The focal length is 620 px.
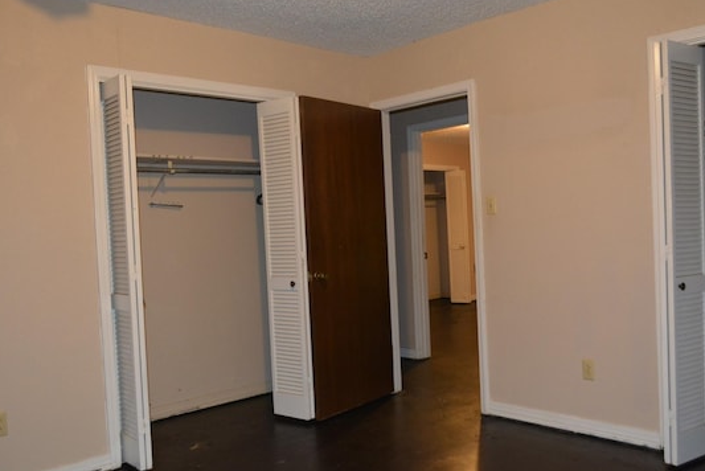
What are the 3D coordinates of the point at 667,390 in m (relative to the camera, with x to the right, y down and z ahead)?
(1.58, 0.78, 3.07)

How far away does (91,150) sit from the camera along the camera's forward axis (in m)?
3.46

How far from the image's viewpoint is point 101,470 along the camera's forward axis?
11.3 feet

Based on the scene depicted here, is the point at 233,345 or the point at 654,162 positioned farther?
the point at 233,345

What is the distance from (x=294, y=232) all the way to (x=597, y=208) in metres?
1.89

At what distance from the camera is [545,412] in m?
3.82

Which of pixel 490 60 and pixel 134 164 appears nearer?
pixel 134 164

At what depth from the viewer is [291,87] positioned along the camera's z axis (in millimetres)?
4408

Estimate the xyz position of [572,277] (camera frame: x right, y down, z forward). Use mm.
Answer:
(1304, 248, 3655)

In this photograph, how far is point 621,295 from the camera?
3442 millimetres

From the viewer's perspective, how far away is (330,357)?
13.8ft

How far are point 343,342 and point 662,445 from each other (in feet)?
6.69

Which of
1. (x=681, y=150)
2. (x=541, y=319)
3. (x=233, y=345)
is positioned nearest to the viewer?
(x=681, y=150)

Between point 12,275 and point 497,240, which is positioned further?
point 497,240

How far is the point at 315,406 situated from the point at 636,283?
2.14 meters

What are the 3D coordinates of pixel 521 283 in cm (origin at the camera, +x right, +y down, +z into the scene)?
(107, 30, 389)

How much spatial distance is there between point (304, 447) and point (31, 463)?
1428mm

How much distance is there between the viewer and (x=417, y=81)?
4459 millimetres

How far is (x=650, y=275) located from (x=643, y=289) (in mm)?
85

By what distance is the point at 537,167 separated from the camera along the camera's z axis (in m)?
3.78

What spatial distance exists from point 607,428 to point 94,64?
11.6ft

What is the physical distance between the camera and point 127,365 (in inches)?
136

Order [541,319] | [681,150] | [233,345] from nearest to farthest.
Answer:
[681,150] < [541,319] < [233,345]
